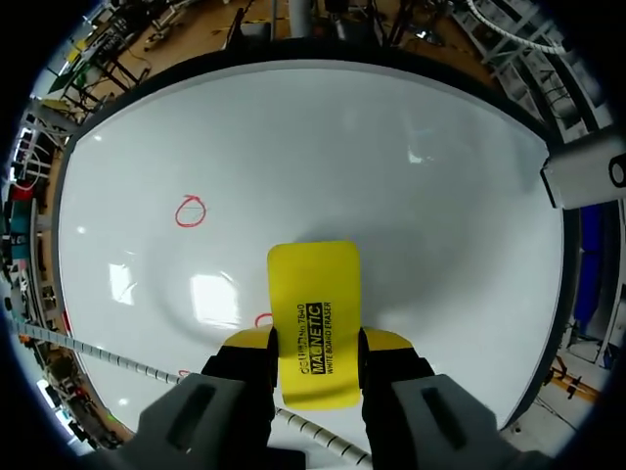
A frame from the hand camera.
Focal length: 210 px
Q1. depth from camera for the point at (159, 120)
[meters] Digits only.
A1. 0.14

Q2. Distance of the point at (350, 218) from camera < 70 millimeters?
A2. No

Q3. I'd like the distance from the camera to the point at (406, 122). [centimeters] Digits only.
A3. 14

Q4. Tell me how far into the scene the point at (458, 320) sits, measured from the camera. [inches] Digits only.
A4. 6

